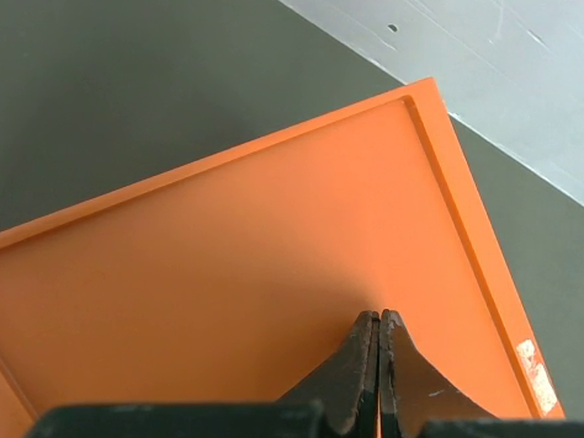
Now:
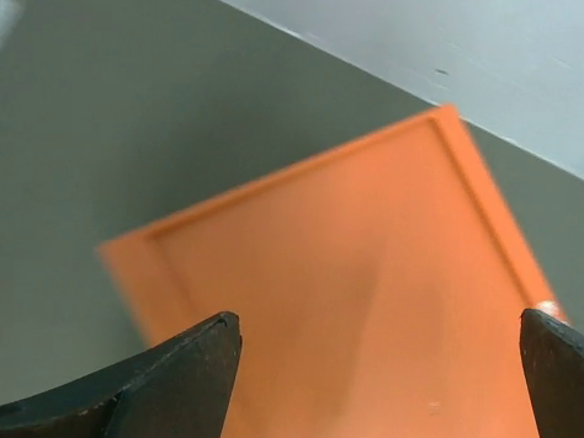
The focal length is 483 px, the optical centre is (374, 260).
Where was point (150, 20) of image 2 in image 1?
out of view
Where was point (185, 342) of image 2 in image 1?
on the gripper
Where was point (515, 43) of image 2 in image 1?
[486, 5]
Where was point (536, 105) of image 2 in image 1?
[494, 81]
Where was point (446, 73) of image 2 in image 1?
[398, 30]
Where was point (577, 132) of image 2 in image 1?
[531, 116]
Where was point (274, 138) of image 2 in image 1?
[175, 88]
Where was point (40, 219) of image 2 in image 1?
out of view
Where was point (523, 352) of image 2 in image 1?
on the gripper
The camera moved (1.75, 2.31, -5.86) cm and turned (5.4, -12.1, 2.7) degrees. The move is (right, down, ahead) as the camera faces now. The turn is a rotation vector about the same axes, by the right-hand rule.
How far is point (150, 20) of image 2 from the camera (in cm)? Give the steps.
Same point in image 1: out of view, so can't triangulate
Estimated depth ≈ 32.9 cm
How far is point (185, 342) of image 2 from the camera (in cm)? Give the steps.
Same point in image 1: it moves with the camera, so can't triangulate
Estimated depth ≈ 11.2 cm
